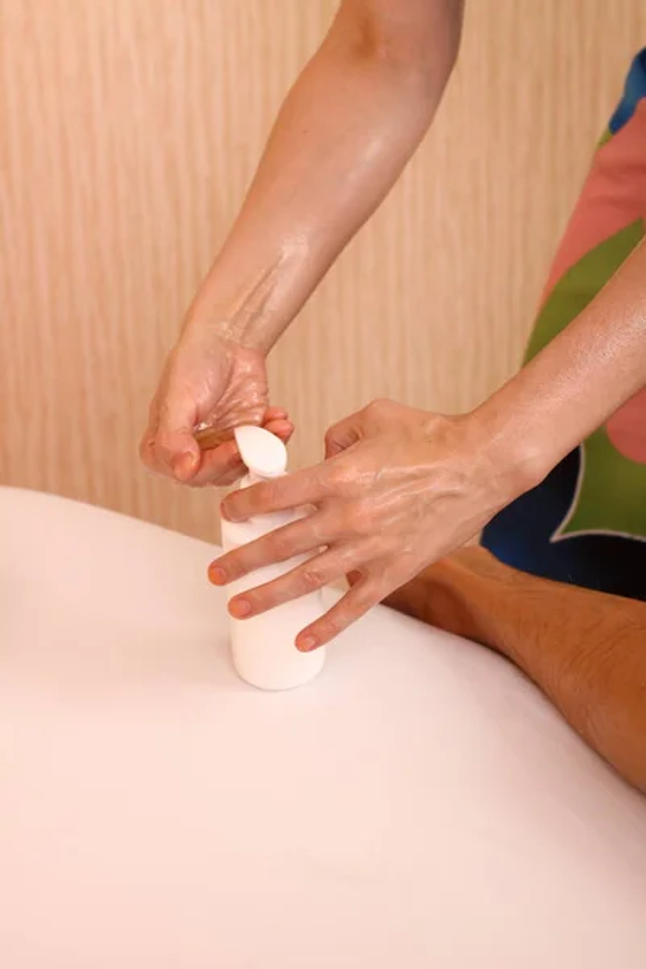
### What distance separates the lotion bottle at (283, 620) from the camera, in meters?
Around 1.043 meters

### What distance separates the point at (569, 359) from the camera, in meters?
Around 1.012 meters

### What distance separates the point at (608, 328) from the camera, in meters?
Around 1.010 meters

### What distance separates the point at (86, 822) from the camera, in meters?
Around 0.949 meters

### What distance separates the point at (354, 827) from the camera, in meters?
Around 0.947 meters

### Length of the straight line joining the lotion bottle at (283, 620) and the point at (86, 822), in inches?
Around 7.1 inches

